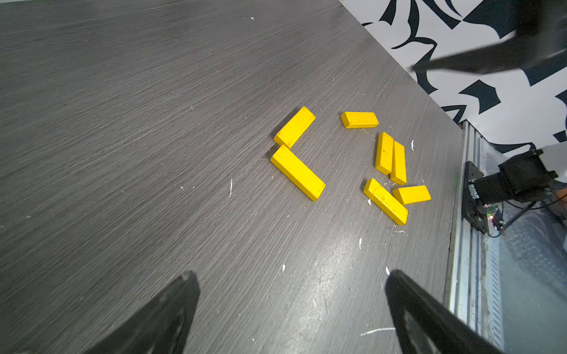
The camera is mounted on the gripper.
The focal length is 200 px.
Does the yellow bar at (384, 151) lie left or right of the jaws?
right

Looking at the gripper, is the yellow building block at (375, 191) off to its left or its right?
right

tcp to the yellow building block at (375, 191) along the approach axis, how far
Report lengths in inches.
9.1 inches

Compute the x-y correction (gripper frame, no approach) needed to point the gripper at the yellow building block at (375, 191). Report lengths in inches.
right: 6.0 inches / down: 3.8 inches

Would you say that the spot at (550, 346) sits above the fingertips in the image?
no

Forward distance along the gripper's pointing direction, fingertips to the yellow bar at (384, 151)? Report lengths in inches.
12.3 inches

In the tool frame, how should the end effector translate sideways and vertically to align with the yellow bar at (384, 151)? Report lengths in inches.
right: 7.7 inches / down: 2.4 inches

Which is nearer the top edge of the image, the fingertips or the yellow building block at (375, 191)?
the yellow building block at (375, 191)

